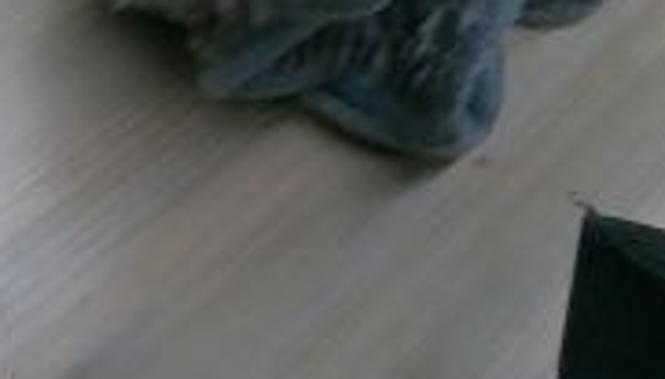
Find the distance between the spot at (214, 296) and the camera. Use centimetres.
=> roughly 12.2 centimeters
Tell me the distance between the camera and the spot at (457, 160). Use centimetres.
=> roughly 14.2 centimeters
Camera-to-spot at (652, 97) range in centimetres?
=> roughly 15.7 centimeters
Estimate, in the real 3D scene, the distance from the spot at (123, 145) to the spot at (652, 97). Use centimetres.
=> roughly 9.6 centimeters
